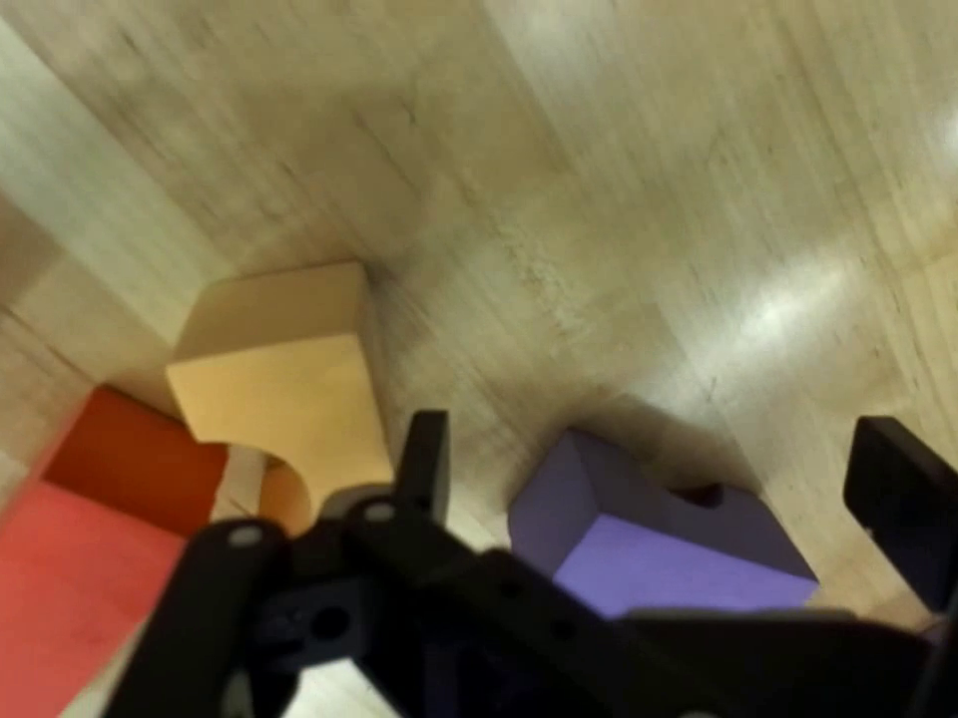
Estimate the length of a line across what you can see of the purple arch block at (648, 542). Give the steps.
True size ≈ 8.6 cm
Edges: (518, 494), (806, 602)
Size in the image = √((806 - 518)² + (602 - 494)²) = 308 px
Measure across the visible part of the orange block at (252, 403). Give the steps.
True size ≈ 3.7 cm
Edges: (182, 413), (372, 387)
Size in the image = √((372 - 182)² + (413 - 387)²) = 192 px
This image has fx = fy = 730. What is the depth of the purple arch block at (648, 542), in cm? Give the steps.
Depth = focal length · true size / size in the image = 730 · 8.6 / 308 = 20.4 cm
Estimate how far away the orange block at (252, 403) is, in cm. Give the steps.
Depth = focal length · true size / size in the image = 730 · 3.7 / 192 = 14.1 cm
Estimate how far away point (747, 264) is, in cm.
19.1
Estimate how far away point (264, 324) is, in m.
0.148
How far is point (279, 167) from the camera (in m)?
0.160
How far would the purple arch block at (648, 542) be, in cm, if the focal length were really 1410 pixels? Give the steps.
Depth = focal length · true size / size in the image = 1410 · 8.6 / 308 = 39.4 cm
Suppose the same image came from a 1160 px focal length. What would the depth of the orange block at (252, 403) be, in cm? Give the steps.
Depth = focal length · true size / size in the image = 1160 · 3.7 / 192 = 22.4 cm
